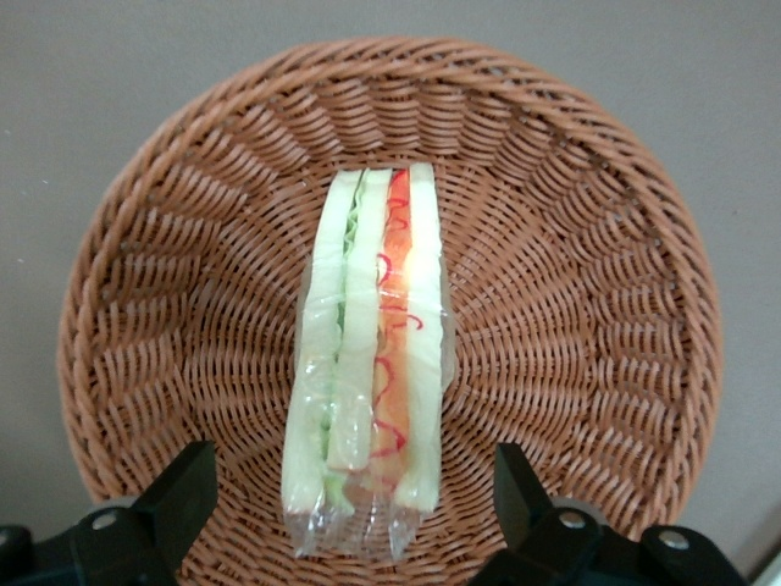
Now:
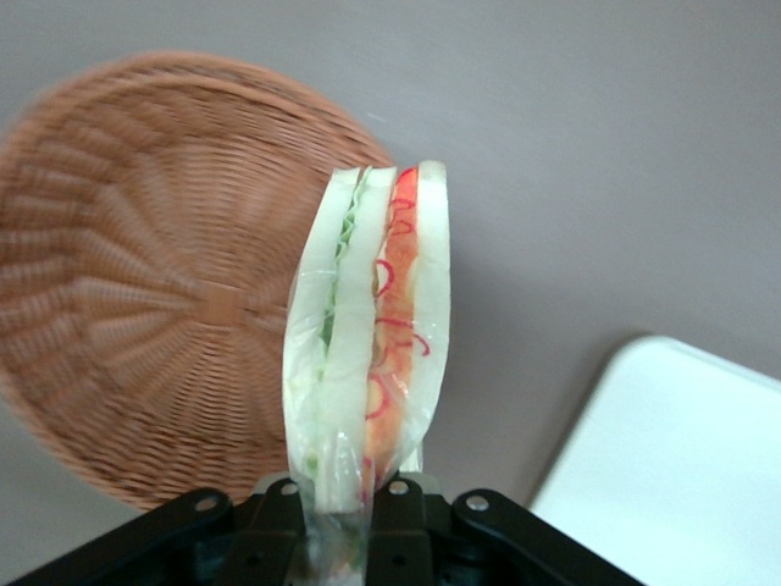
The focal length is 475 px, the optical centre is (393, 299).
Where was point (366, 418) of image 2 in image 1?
moved
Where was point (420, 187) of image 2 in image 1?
moved
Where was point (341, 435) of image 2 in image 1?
moved
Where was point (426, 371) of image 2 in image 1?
moved
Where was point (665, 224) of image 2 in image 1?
out of view
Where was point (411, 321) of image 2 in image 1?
moved
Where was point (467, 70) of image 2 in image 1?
[738, 163]
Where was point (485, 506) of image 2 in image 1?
on the gripper
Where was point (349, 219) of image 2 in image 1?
moved
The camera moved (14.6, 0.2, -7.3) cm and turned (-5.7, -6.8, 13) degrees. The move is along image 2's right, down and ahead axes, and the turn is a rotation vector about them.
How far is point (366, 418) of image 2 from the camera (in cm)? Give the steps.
In image 1: it moved, so can't triangulate
Depth ≈ 12.6 cm
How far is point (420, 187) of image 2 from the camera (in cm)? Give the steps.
In image 1: it moved, so can't triangulate
Depth ≈ 17.7 cm
